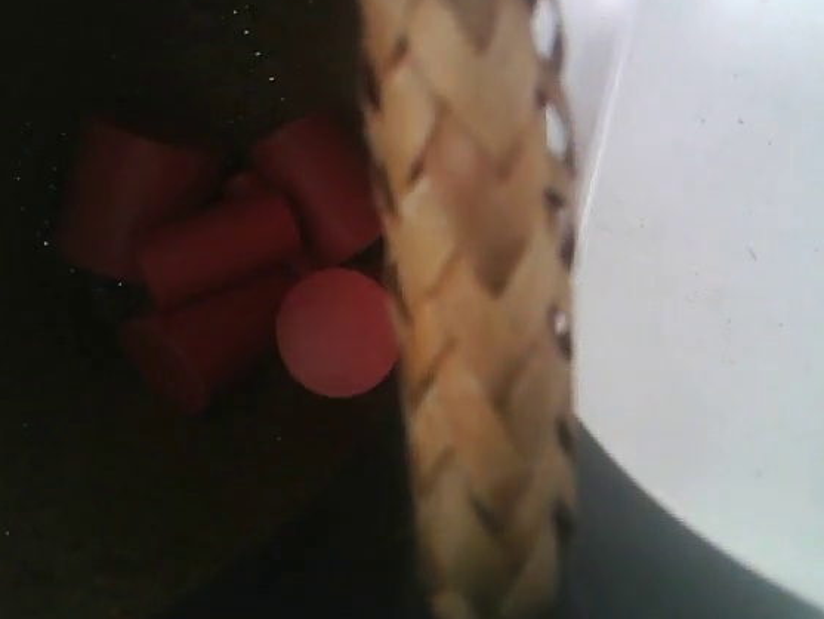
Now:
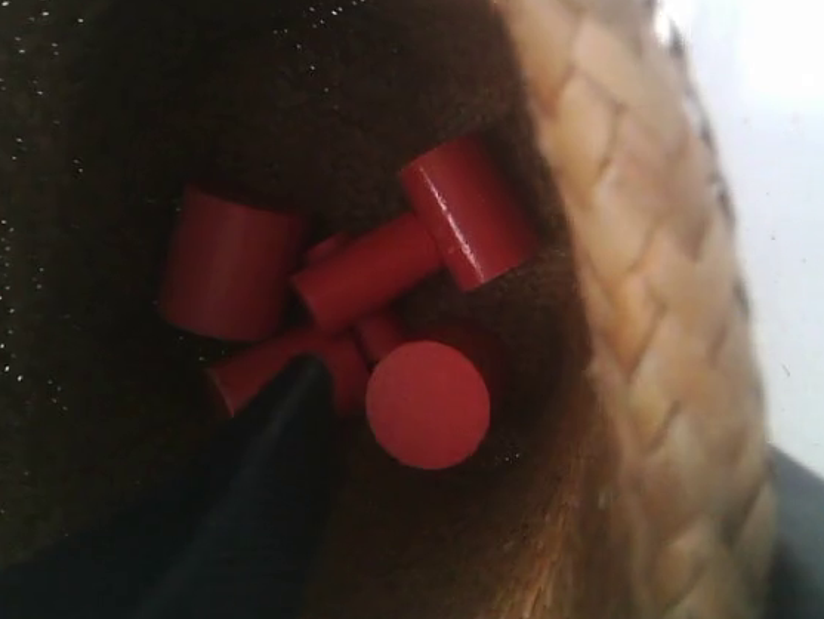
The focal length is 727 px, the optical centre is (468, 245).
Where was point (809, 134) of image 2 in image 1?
[785, 11]
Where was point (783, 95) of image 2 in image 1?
out of view
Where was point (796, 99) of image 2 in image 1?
out of view
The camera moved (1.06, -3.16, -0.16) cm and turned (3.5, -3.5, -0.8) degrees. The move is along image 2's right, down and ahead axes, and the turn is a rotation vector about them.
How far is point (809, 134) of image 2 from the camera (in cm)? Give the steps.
In image 1: (785, 11)
Lens distortion: small
Corrected for the turn = (785, 11) rotated by (-3.5, 3.5, 0.8) degrees = (836, 58)
Disparity in y = 58 - 134 = -76 px
Pixels from centre = 58 - 245 = -187 px
Depth = (focal length * move down - pixels from centre * move ahead) / disparity = (727 * (-3.16) - (-187) * (-0.16)) / (-76) = (-2297.32 - 29.92) / (-76) = -2327.24 / (-76) = 30.6 cm
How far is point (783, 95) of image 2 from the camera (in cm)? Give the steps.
In image 1: out of view, so can't triangulate
Estimated depth ~ 31.4 cm
